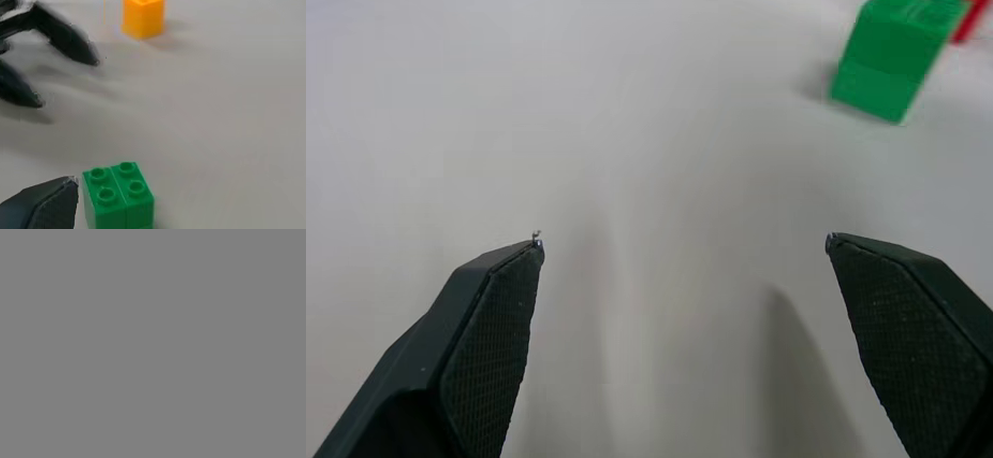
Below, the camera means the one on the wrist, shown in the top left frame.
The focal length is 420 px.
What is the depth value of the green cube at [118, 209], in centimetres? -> 19.8 centimetres
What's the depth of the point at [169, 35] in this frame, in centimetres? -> 42.2 centimetres
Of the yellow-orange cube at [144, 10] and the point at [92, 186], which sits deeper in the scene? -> the yellow-orange cube at [144, 10]
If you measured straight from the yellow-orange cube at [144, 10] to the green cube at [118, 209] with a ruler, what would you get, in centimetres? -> 24.3 centimetres
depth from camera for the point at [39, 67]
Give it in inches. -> 14.2 inches
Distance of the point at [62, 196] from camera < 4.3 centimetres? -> no
